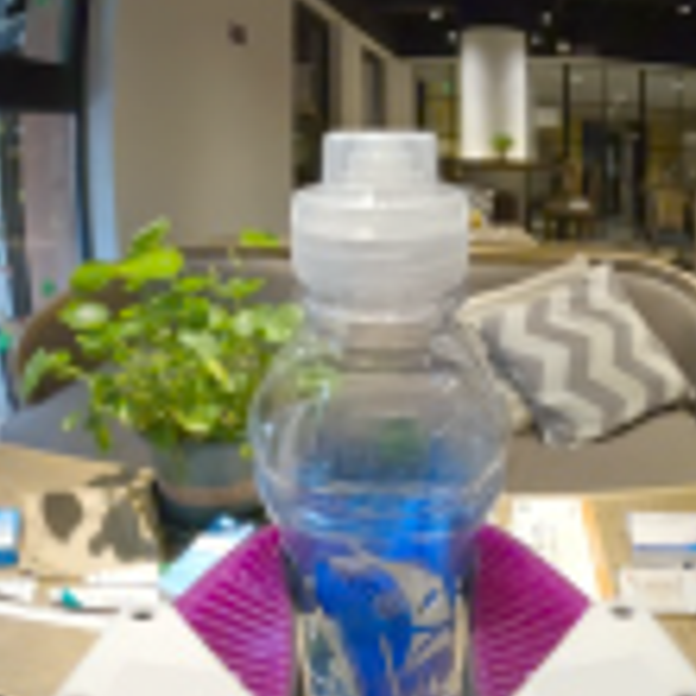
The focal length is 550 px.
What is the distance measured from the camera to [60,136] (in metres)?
1.580

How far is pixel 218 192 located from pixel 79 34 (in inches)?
44.19

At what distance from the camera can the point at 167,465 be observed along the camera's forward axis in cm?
49.7

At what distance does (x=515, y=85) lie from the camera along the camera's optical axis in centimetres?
458.3

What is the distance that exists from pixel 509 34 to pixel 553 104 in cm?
130.9

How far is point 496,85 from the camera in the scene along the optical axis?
182.07 inches

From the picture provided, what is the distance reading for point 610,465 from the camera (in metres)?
0.999

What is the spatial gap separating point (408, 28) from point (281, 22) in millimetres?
2931

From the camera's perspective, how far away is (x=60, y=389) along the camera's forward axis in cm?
133.8

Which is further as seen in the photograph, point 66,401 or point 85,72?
point 85,72

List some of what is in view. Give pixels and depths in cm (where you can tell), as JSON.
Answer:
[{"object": "green leafy potted plant", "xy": [148, 332], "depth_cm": 47.9}, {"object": "clear plastic water bottle", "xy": [376, 458]}]

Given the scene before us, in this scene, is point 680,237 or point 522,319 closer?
point 522,319

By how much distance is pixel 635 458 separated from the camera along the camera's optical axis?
1006 mm

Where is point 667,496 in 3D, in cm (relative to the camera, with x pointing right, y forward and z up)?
(36.0, 54.0, -17.7)

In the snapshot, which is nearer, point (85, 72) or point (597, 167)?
point (85, 72)

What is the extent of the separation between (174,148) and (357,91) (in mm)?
3384

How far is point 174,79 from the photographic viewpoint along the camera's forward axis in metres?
2.022

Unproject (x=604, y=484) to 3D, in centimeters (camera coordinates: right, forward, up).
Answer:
(47.7, 94.4, -26.5)
